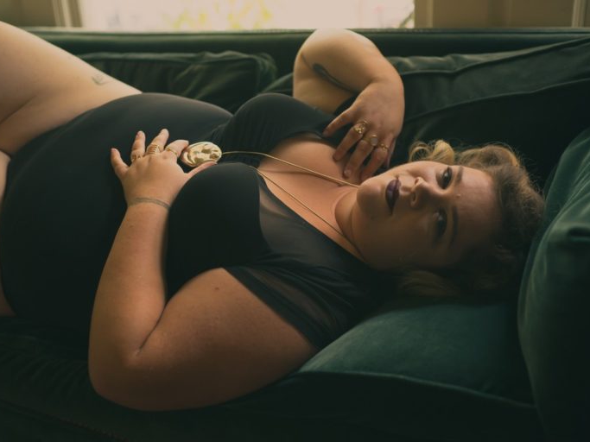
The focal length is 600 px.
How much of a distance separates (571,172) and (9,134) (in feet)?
4.19

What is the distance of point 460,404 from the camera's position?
87 cm

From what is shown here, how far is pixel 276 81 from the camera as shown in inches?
70.1

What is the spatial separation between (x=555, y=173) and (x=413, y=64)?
52 centimetres

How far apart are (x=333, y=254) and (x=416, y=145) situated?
42cm

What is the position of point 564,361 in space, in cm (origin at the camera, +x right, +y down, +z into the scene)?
(34, 18, 76)

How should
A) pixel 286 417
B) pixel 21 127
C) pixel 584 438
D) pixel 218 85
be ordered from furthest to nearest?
pixel 218 85 > pixel 21 127 > pixel 286 417 > pixel 584 438

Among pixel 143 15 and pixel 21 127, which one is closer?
pixel 21 127

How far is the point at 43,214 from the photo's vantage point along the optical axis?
1.25 meters

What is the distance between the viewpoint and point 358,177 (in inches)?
55.0

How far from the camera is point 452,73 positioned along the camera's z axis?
149cm

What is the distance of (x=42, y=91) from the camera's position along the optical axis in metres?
1.50

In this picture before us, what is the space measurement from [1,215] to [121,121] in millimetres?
345

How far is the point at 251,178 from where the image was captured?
118 centimetres

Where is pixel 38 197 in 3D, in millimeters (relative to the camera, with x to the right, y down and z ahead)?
(-547, -51, 1277)

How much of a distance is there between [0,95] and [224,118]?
0.55 m

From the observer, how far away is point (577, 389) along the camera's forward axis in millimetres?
765

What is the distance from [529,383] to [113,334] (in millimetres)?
644

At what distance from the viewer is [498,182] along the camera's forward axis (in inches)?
47.6

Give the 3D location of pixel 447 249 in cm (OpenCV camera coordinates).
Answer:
(29, 6, 117)

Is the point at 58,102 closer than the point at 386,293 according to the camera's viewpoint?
No

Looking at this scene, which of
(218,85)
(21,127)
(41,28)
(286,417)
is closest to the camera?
(286,417)

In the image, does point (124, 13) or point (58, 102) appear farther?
point (124, 13)
